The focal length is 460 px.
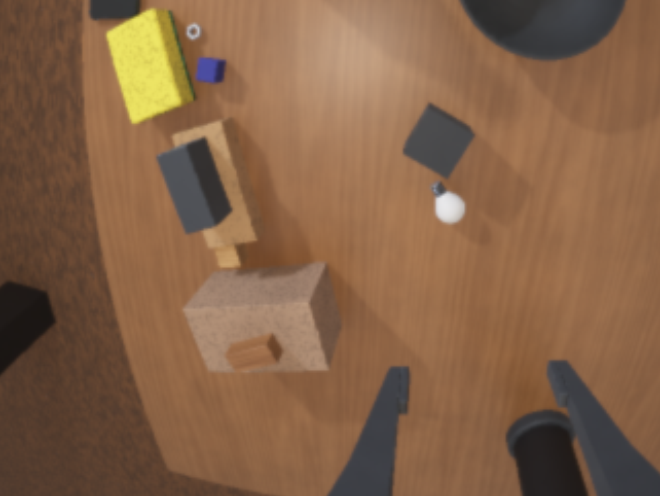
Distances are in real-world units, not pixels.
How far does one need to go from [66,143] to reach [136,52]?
139.4 centimetres

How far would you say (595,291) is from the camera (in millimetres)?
435

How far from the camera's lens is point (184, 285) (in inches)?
20.88

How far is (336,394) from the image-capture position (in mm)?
556

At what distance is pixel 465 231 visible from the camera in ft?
1.428

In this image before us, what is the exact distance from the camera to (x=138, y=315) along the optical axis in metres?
0.569

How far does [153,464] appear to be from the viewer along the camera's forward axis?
2237 mm

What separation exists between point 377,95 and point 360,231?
5.25 inches

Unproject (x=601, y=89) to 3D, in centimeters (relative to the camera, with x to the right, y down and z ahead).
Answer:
(24.3, -14.2, 35.0)

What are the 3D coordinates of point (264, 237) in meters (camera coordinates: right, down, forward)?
(-0.068, -0.010, 0.481)

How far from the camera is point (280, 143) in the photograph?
0.435 m

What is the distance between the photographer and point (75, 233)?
167.6 cm
